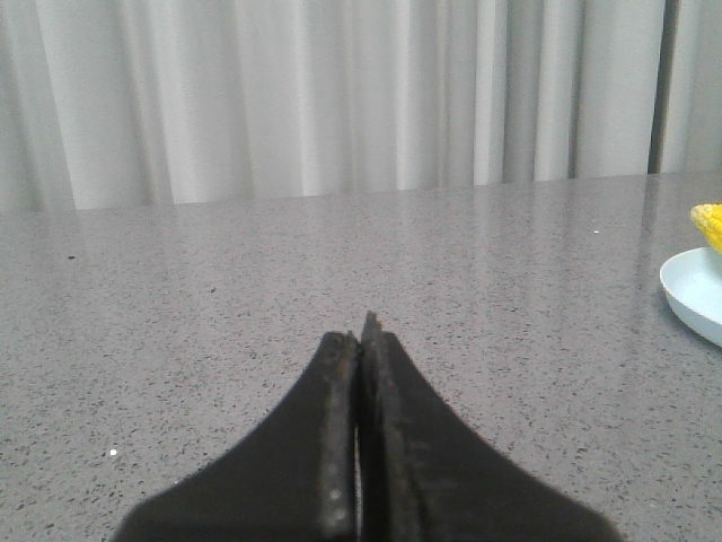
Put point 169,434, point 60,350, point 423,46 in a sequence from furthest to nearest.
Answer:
1. point 423,46
2. point 60,350
3. point 169,434

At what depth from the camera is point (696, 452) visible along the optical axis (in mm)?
246

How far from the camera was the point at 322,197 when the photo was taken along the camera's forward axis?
0.75 metres

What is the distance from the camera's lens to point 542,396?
290 millimetres

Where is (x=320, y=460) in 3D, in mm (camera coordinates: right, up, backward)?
(-5, -27, -69)

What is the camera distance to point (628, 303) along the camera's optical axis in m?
0.39

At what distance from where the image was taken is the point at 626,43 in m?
0.73

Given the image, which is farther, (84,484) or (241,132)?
(241,132)

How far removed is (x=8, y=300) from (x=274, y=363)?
26.3 cm

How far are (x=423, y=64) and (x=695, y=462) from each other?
58.4 centimetres

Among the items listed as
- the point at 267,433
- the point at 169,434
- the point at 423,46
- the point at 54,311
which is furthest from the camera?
the point at 423,46

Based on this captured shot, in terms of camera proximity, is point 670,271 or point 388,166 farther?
point 388,166

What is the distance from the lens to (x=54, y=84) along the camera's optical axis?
27.54 inches

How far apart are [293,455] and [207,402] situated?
249 mm

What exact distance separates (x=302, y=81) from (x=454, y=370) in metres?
0.50

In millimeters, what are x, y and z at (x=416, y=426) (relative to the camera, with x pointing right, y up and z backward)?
(8, -26, -79)

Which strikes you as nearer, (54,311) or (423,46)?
(54,311)

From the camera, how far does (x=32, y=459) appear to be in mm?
263

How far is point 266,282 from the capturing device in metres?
0.46

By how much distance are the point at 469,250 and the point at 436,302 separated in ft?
0.39

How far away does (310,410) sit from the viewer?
0.275 ft

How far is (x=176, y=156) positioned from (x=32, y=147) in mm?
192

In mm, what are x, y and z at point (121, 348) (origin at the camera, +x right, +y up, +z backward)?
(-158, -67, -365)
